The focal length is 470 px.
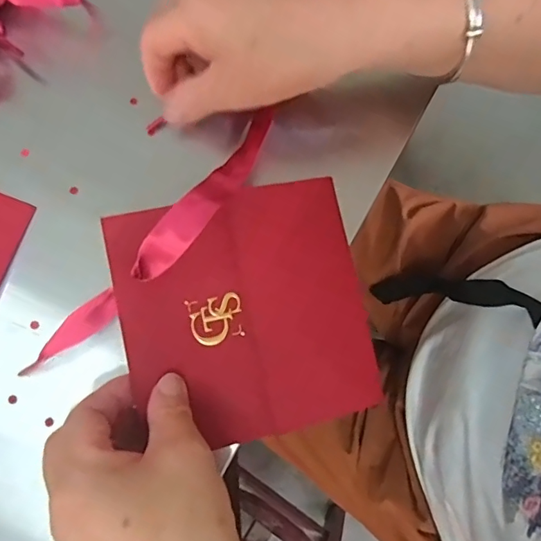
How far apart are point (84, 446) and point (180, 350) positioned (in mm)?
74

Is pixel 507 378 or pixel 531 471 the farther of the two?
pixel 507 378

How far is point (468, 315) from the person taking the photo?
0.380 metres

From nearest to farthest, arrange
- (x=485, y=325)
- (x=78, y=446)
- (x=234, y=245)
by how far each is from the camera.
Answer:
(x=78, y=446)
(x=234, y=245)
(x=485, y=325)

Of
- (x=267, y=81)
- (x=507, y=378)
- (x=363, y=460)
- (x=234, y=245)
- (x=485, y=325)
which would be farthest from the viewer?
(x=363, y=460)

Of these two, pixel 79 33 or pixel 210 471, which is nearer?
pixel 210 471

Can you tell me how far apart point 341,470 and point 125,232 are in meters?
0.304

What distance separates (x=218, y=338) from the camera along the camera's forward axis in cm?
26.9

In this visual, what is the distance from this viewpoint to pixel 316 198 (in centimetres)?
28.5

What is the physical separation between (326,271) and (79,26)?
256 millimetres

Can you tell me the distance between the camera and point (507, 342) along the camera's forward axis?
329 mm

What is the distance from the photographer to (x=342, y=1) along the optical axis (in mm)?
235

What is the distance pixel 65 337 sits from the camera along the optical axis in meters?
0.268

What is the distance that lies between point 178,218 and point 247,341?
0.261 feet

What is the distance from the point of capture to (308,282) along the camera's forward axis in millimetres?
274

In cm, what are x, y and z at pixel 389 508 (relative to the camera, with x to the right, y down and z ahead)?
(10.1, 20.2, 39.9)

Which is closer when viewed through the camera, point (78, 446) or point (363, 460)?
point (78, 446)

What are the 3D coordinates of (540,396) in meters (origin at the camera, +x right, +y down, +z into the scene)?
(0.166, 0.077, 0.289)

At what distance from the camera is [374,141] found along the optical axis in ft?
1.164

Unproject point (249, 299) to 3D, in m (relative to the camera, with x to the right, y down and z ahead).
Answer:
(-0.012, 0.017, 0.274)

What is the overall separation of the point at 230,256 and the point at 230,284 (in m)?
0.016

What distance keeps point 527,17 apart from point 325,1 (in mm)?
101

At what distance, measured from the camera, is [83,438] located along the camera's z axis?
207 millimetres
